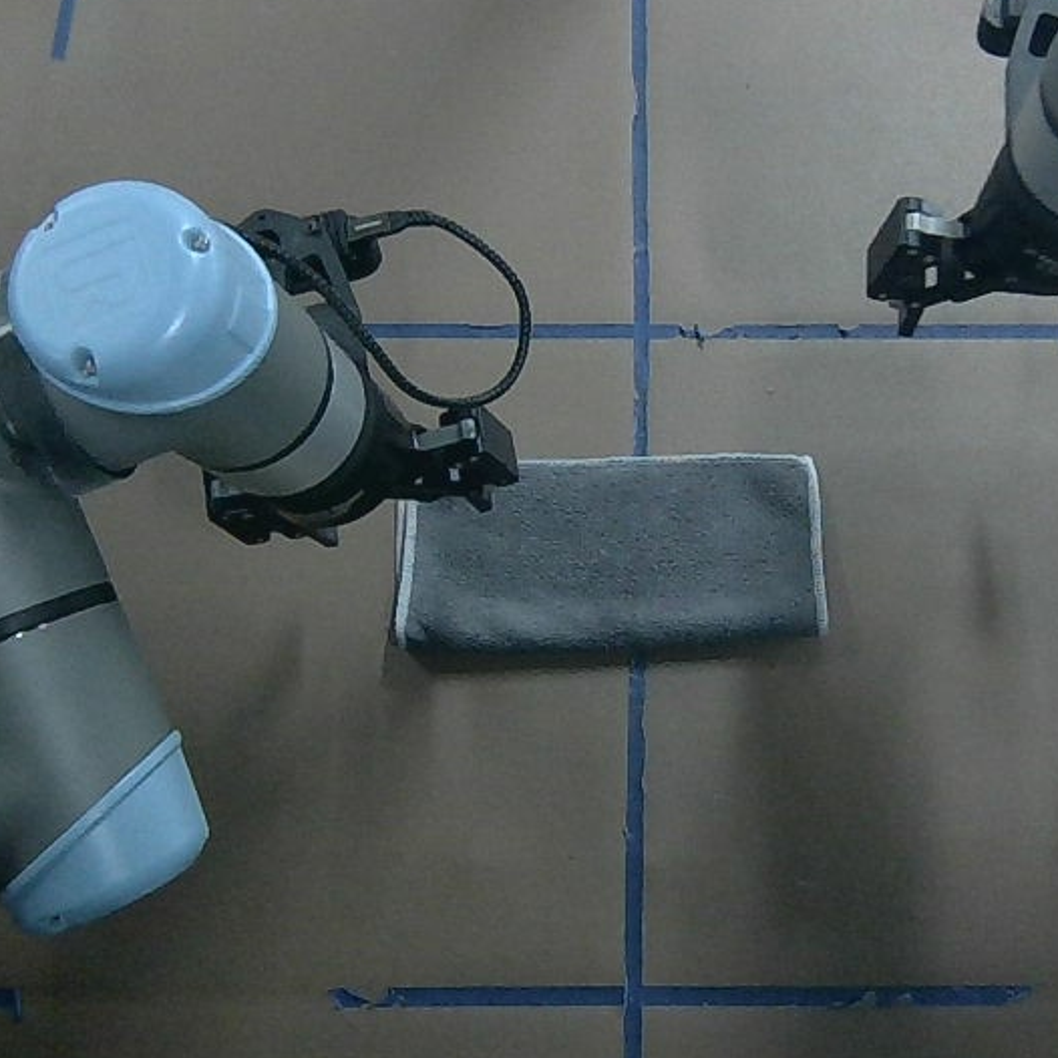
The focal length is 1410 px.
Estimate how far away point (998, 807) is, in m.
0.792
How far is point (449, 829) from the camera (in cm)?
78.7
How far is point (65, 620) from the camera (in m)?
0.501
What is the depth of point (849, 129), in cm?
95.2
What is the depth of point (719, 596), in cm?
82.2
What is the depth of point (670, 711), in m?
0.813
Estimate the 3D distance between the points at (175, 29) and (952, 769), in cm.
71.8
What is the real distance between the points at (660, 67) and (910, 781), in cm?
51.0
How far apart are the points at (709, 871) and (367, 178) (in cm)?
50.3
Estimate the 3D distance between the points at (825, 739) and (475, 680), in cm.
20.5
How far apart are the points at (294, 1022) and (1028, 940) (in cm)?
39.9
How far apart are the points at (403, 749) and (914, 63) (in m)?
0.574
